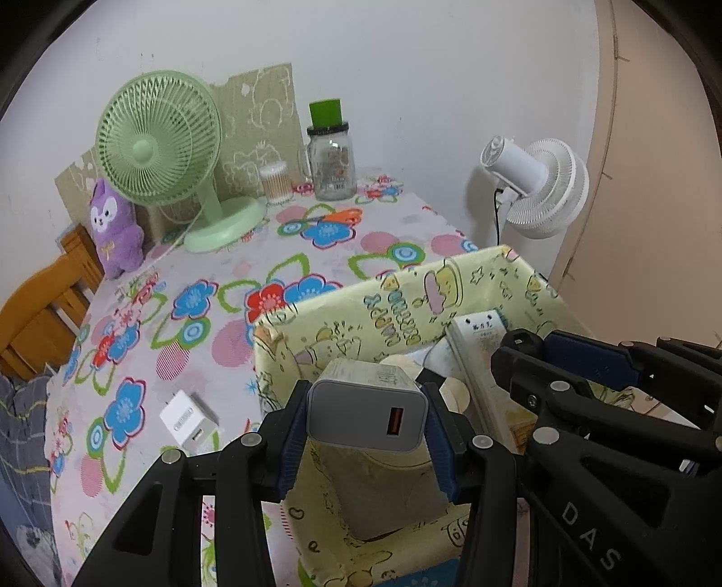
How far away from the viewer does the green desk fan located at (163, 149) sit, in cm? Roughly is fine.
Roughly 24cm.

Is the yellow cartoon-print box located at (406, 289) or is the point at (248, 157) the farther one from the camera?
The point at (248, 157).

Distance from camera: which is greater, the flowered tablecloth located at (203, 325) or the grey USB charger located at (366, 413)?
The flowered tablecloth.

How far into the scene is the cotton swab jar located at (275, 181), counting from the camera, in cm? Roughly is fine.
Roughly 47cm.

